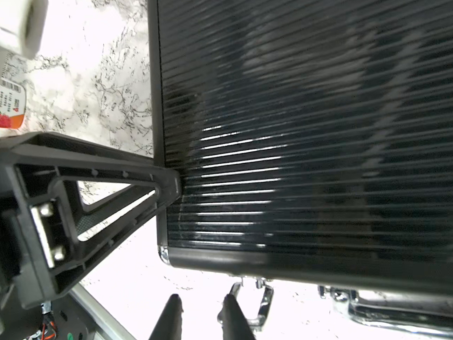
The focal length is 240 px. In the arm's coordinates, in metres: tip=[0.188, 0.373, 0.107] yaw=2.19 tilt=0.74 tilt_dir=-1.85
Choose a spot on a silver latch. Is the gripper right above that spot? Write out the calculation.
Silver latch: at (257, 300)
Where the gripper would land: (239, 285)
Gap right in the image ≈ -0.008 m (measured parallel to the ground, though from here the point appears right of the landing spot)
Gap up in the image ≈ -0.026 m
Image right, in the arm's axes = (cos(yaw), sin(yaw)) = (cos(2.19), sin(2.19)) = (-0.580, 0.814)
Image up, in the arm's axes = (-sin(yaw), cos(yaw)) = (-0.814, -0.580)
Move = gap right × image right + gap up × image up = -0.008 × (-0.580, 0.814) + (-0.026) × (-0.814, -0.580) = (0.026, 0.009) m
Target = tip + move = (0.188, 0.373) + (0.026, 0.009) = (0.214, 0.382) m
Distance to move = √(0.026² + 0.009²) = 0.028 m
Lined up (within 0.02 m)? 0.028 ≥ 0.02, so no
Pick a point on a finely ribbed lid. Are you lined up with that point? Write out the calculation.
Finely ribbed lid: at (348, 118)
Where the gripper would land: (239, 285)
Gap right in the image ≈ 0.054 m
Gap up in the image ≈ 0.078 m
Image right, in the arm's axes = (cos(yaw), sin(yaw)) = (cos(2.19), sin(2.19)) = (-0.580, 0.814)
Image up, in the arm's axes = (-sin(yaw), cos(yaw)) = (-0.814, -0.580)
Move = gap right × image right + gap up × image up = 0.054 × (-0.580, 0.814) + 0.078 × (-0.814, -0.580) = (-0.095, -0.001) m
Target = tip + move = (0.188, 0.373) + (-0.095, -0.001) = (0.093, 0.372) m
Distance to move = √((-0.095)² + (-0.001)²) = 0.095 m
Lined up (within 0.02 m)? 0.095 ≥ 0.02, so no
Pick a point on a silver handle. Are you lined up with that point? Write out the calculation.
Silver handle: at (439, 318)
Where the gripper would land: (239, 285)
Gap right in the image ≈ 0.094 m
Gap up in the image ≈ -0.016 m
Image right, in the arm's axes = (cos(yaw), sin(yaw)) = (cos(2.19), sin(2.19)) = (-0.580, 0.814)
Image up, in the arm's axes = (-sin(yaw), cos(yaw)) = (-0.814, -0.580)
Move = gap right × image right + gap up × image up = 0.094 × (-0.580, 0.814) + (-0.016) × (-0.814, -0.580) = (-0.041, 0.086) m
Target = tip + move = (0.188, 0.373) + (-0.041, 0.086) = (0.147, 0.459) m
Distance to move = √((-0.041)² + 0.086²) = 0.095 m
Lined up (within 0.02 m)? 0.095 ≥ 0.02, so no
